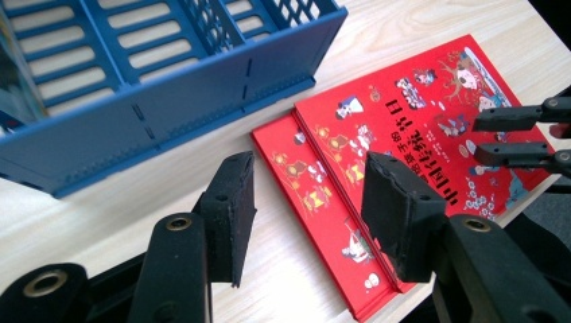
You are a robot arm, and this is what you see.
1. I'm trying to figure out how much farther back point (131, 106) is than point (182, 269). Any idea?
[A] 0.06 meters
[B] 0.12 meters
B
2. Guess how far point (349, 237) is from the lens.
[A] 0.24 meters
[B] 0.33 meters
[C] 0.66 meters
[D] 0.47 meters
A
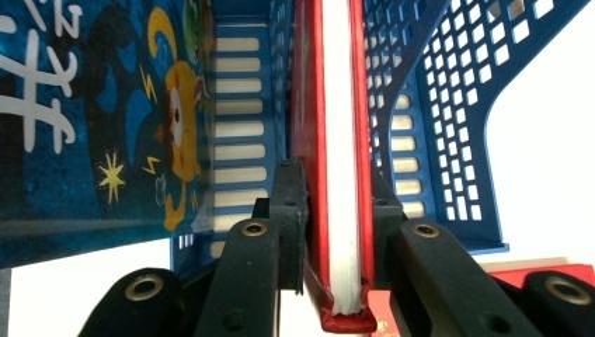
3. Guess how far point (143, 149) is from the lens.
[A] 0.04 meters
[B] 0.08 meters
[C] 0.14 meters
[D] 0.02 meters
C
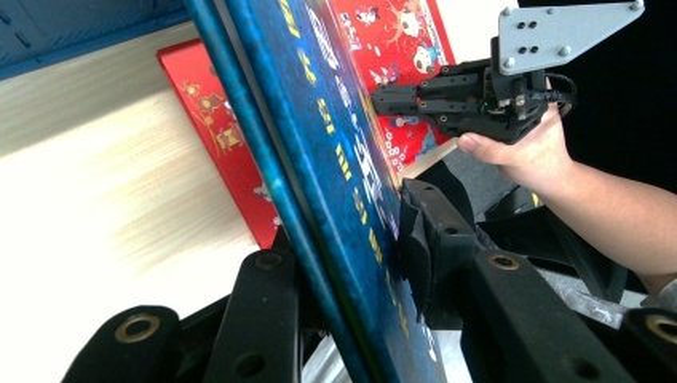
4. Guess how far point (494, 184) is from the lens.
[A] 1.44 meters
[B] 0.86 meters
A
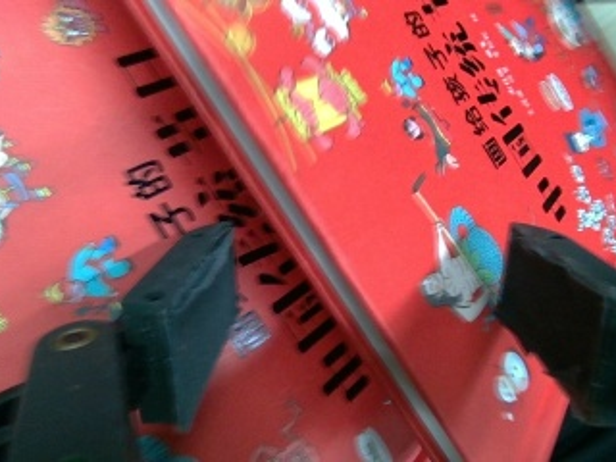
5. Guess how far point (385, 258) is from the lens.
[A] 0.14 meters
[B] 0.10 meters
B
